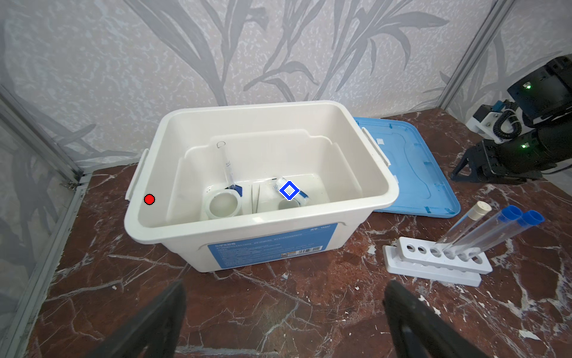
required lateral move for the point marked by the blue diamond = right
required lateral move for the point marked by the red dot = left
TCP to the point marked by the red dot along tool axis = 0.148 metres
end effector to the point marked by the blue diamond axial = 0.311 metres
